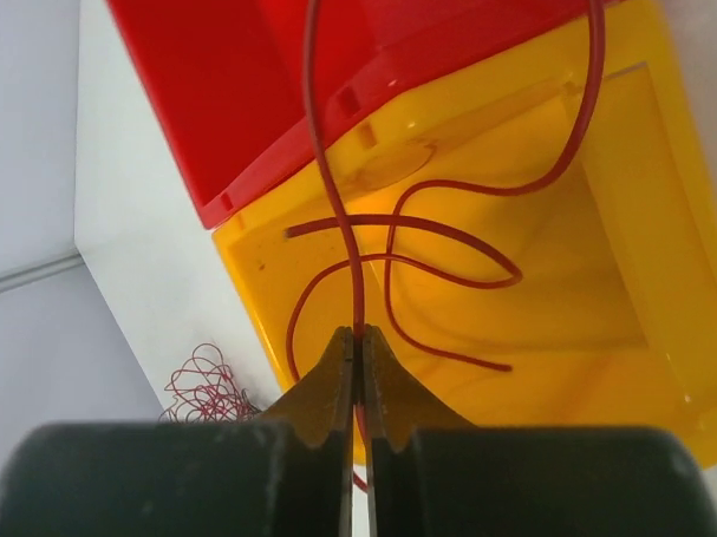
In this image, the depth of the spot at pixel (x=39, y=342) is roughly 86 cm.
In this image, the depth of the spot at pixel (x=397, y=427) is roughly 7 cm.
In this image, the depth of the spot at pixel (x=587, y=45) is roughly 11 cm.
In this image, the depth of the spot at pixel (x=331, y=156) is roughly 14 cm.
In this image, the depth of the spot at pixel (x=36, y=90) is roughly 51 cm.
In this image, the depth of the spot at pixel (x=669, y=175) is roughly 12 cm.
